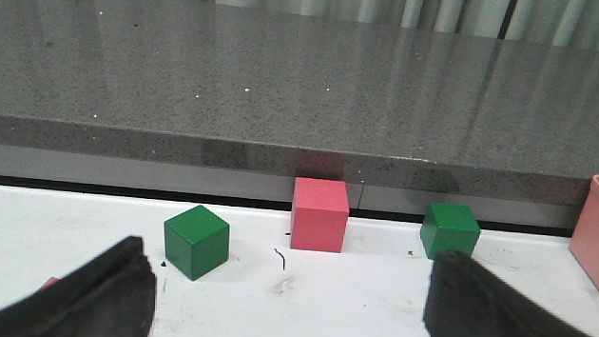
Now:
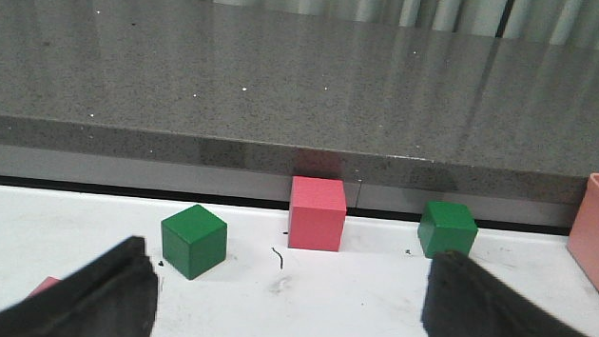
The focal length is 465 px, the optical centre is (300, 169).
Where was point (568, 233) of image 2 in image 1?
[570, 235]
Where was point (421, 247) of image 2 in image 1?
[424, 248]
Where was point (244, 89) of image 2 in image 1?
[247, 89]
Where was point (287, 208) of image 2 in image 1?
[290, 208]
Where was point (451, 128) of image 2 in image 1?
[453, 129]
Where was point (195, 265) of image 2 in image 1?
[197, 265]
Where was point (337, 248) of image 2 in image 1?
[339, 249]
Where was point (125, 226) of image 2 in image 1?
[127, 226]
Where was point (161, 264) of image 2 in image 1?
[163, 264]
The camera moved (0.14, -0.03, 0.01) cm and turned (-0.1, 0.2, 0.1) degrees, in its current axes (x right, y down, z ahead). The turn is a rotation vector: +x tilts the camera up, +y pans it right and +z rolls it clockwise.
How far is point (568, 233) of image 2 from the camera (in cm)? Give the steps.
Same point in image 1: (570, 235)
Lens distortion: small
With the camera's turn undone = (570, 235) rotated by (0.1, -0.2, -0.1) degrees = (568, 234)
Shift in y = 234 − 233 = 1 px, too small to triangulate
Estimated depth ≈ 62.0 cm
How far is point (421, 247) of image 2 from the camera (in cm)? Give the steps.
Same point in image 1: (424, 248)
Lens distortion: small
With the camera's turn undone = (424, 248) rotated by (0.1, -0.2, -0.1) degrees = (422, 247)
Shift in x = 422 − 421 = 1 px, too small to triangulate
Estimated depth ≈ 56.0 cm
